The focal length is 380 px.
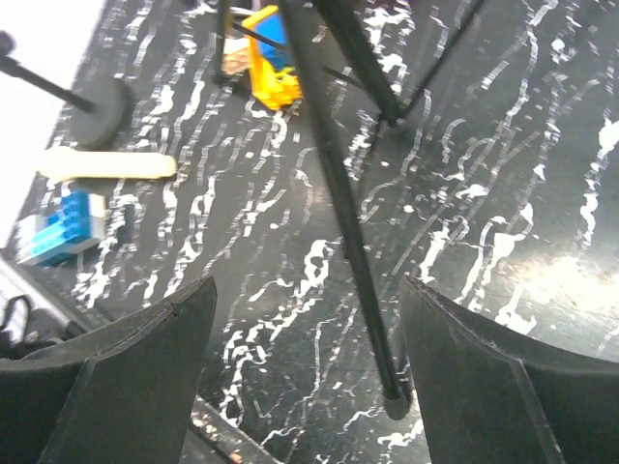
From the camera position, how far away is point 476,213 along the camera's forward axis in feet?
0.999

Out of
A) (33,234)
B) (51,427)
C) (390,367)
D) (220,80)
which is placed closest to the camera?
(51,427)

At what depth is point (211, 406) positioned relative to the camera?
1.266ft

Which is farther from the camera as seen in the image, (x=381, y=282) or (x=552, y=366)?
(x=381, y=282)

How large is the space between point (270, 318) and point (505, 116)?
275mm

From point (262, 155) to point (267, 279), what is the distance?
13.6cm

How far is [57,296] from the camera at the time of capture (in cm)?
53.3

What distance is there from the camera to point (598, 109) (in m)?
0.279

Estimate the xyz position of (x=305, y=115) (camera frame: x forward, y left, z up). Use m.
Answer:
(0.397, 0.005, 0.126)

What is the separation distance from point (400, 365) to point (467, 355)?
0.794 ft

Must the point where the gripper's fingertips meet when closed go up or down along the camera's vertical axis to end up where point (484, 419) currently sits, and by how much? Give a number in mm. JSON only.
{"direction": "down", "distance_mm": 18}

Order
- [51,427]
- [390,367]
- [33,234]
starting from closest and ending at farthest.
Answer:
[51,427], [390,367], [33,234]

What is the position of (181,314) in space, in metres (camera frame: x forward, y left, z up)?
(0.111, 0.038, -0.023)

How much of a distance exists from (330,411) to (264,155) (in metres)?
0.262

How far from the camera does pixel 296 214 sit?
380mm

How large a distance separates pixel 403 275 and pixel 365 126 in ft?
0.481

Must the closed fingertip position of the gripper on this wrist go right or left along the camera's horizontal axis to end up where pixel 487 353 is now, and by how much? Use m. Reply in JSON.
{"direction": "right", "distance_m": 0.038}

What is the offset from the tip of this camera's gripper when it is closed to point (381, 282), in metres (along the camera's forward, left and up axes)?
(0.180, -0.064, -0.021)

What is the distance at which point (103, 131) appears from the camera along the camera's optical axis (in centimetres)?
52.4

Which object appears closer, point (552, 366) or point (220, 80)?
point (552, 366)

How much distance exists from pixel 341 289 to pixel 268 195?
0.421 ft

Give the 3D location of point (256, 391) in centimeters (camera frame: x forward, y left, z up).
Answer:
(36.5, 5.1, -15.0)

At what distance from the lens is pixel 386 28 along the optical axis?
0.371 metres

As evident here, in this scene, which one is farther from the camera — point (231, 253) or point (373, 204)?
point (231, 253)

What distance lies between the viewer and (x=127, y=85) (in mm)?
545

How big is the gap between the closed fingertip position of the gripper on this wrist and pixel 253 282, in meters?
0.247

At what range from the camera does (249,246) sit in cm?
39.9
